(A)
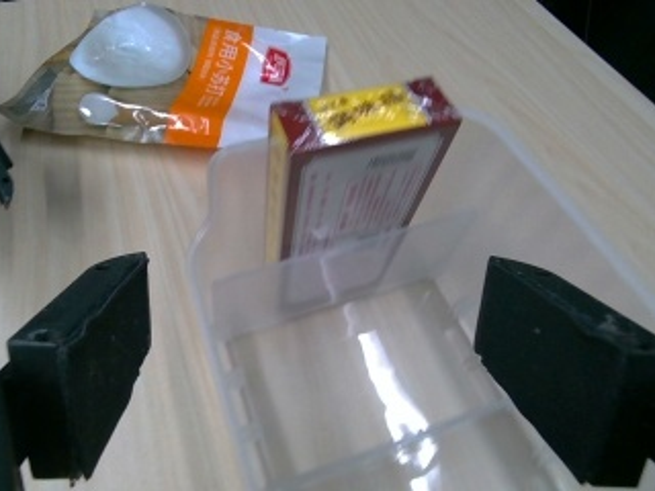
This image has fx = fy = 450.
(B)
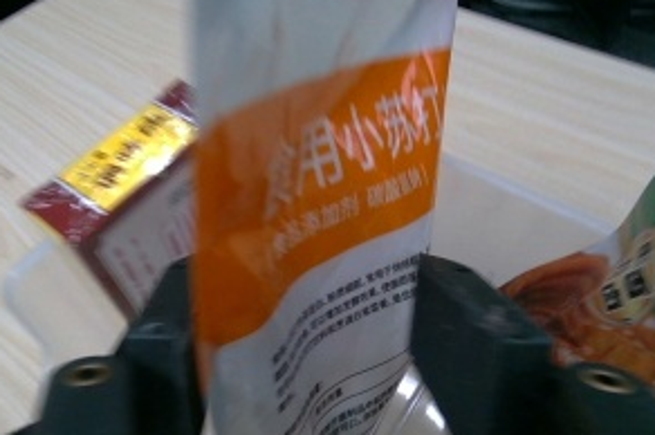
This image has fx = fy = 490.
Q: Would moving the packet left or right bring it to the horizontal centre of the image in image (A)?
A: right
